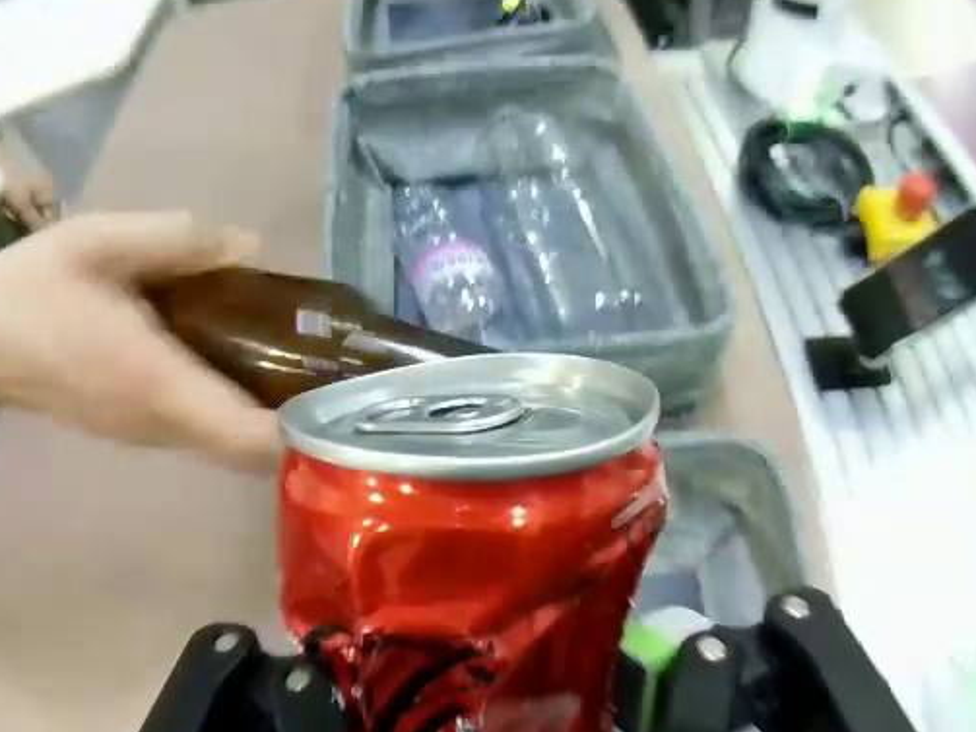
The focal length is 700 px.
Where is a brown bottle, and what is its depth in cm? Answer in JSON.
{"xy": [288, 336], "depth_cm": 24.1}
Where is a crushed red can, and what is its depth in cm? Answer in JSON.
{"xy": [474, 501], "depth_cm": 10.1}
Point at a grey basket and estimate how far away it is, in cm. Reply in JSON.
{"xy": [418, 119], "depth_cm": 52.7}
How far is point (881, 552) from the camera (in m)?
0.457
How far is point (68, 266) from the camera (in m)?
0.216
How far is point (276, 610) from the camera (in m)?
0.394
